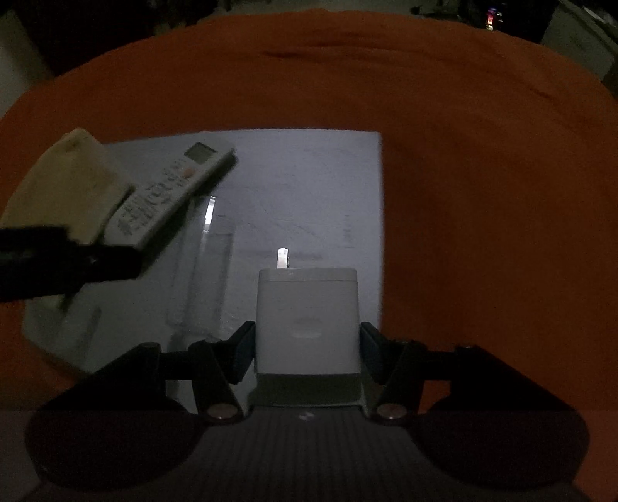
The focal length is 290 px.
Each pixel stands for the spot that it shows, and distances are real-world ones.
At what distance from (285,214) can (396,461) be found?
0.172 meters

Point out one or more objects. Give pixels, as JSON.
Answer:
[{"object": "white charger", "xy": [307, 321]}]

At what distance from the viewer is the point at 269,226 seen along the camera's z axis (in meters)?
0.190

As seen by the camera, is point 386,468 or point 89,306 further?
point 89,306

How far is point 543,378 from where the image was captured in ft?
0.539

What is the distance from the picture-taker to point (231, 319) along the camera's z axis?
16.8 centimetres

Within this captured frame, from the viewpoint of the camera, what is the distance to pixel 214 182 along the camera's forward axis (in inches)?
8.09

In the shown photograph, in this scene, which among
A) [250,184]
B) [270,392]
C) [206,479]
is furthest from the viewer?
[250,184]

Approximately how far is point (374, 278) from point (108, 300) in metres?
0.196

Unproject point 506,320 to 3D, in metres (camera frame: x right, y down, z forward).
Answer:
(0.148, 0.041, 0.183)

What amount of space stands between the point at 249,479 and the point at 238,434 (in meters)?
0.013

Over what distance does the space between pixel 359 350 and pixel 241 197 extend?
137mm

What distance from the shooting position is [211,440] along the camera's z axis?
46 mm

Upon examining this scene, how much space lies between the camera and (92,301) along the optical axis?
17.9 cm

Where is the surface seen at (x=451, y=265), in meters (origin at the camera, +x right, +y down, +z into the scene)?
(0.103, -0.001, 0.199)

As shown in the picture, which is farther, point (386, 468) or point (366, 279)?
point (366, 279)

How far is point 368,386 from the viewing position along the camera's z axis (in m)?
0.151

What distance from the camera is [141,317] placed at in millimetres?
172
